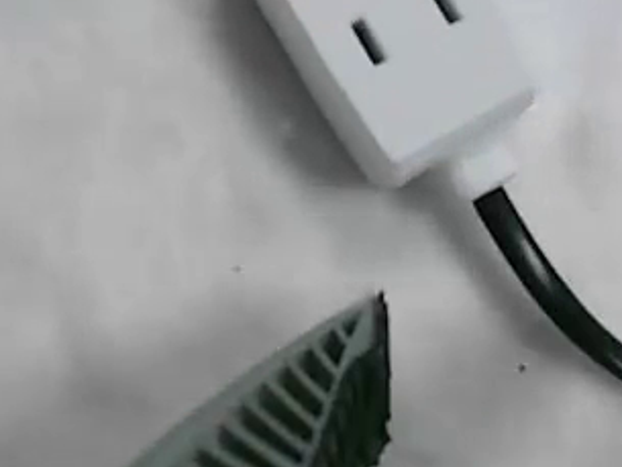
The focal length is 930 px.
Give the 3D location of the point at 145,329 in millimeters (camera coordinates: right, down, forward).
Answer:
(-24, 14, 144)

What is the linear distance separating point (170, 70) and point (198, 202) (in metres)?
0.02

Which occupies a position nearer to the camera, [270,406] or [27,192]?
[270,406]

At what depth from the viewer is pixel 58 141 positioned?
0.14m

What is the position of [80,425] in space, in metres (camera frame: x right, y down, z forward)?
(-0.033, 0.028, 0.145)

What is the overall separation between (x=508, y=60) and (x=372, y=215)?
3.4 centimetres

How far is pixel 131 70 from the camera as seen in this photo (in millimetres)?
141

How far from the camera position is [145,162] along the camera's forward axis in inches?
5.60

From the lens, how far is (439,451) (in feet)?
0.47

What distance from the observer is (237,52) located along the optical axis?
0.14 m

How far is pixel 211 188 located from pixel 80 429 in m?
0.04

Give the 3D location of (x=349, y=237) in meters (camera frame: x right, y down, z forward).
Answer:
(0.006, 0.001, 0.143)

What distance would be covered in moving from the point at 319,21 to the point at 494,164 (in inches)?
1.31

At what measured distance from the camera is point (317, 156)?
0.14m

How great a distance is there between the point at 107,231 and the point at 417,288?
47mm

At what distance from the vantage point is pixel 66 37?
141 millimetres

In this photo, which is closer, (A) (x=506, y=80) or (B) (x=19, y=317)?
(A) (x=506, y=80)

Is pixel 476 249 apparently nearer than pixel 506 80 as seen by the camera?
No

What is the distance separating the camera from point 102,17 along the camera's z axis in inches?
5.55

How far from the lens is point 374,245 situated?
143 millimetres
